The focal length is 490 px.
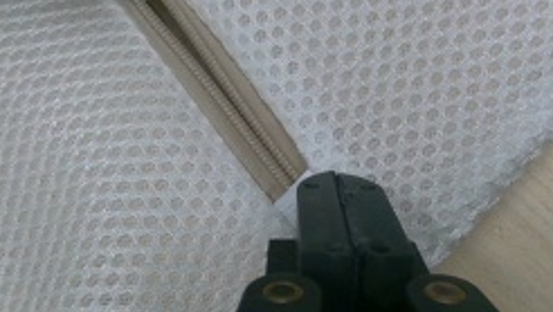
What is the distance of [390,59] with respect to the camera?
11.3cm

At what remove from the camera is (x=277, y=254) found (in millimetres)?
82

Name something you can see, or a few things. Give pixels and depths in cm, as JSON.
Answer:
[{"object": "zipper", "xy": [212, 86], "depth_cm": 12.0}]

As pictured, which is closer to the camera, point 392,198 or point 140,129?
point 392,198

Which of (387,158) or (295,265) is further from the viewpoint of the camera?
(387,158)

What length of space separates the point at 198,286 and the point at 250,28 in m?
0.061

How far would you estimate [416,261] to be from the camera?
7.4cm

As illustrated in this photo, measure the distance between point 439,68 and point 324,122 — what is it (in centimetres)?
2.8

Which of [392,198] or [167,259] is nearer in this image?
[392,198]

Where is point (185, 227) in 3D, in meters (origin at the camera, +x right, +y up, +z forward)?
(-0.021, -0.017, 0.114)

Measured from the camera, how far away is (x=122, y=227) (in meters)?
0.115

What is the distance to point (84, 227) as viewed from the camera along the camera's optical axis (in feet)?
0.385

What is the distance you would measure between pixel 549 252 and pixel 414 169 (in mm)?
35

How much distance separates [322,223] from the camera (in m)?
0.079

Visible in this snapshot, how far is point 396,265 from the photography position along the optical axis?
70 millimetres

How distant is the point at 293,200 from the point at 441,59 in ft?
0.157

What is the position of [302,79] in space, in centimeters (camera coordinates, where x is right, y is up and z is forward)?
(0.6, 1.8, 11.5)

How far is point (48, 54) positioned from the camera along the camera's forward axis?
129mm
